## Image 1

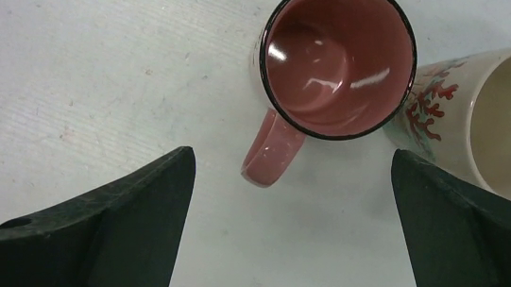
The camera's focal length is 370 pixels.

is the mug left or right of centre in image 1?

Right

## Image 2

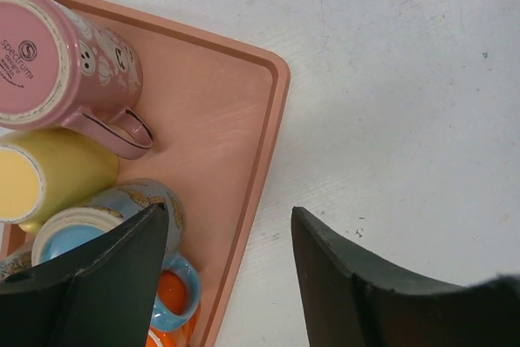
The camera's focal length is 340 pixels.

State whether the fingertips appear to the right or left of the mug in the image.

Right

